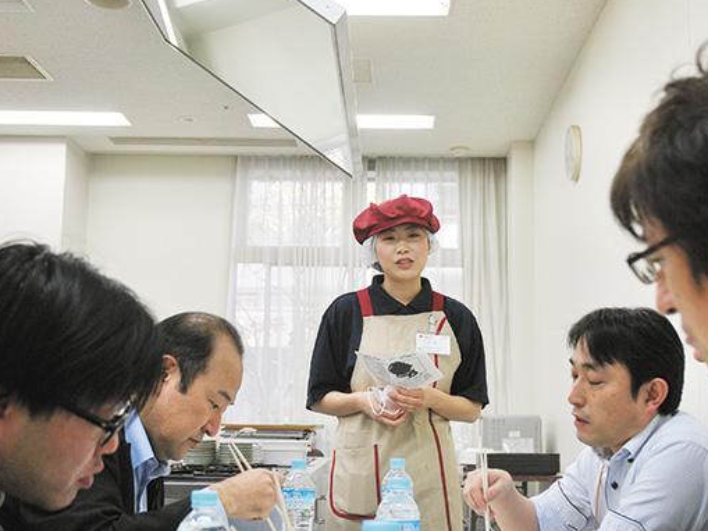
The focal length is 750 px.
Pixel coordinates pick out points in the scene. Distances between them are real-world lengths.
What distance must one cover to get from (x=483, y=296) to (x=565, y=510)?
398cm

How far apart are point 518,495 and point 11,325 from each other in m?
1.27

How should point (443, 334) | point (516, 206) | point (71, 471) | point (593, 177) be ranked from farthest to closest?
point (516, 206), point (593, 177), point (443, 334), point (71, 471)

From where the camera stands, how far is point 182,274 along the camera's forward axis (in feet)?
19.5

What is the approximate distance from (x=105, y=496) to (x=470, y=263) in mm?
4673

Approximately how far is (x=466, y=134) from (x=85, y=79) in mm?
2564

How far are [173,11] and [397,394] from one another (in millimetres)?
1210

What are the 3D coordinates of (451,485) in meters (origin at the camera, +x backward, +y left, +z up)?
(-2.24, -0.29, -0.66)

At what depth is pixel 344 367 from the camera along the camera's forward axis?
8.00 feet

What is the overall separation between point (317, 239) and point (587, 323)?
4.30 m

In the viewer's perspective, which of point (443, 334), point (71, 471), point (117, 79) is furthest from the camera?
point (117, 79)

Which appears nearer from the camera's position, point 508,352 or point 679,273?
point 679,273

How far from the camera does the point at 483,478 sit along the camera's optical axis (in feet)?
5.18

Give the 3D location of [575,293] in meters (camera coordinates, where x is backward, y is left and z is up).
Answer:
(-4.05, -1.20, -0.15)

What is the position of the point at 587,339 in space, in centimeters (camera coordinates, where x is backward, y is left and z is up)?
(-160, -50, -16)

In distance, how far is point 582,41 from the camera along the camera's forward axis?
12.9ft

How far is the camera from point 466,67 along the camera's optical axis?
4.26 meters

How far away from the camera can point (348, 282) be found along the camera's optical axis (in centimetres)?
577

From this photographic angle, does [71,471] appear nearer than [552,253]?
Yes

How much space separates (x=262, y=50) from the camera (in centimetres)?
180

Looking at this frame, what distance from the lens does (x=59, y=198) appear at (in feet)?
18.2

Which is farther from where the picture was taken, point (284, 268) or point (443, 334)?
point (284, 268)

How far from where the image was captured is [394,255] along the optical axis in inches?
95.8
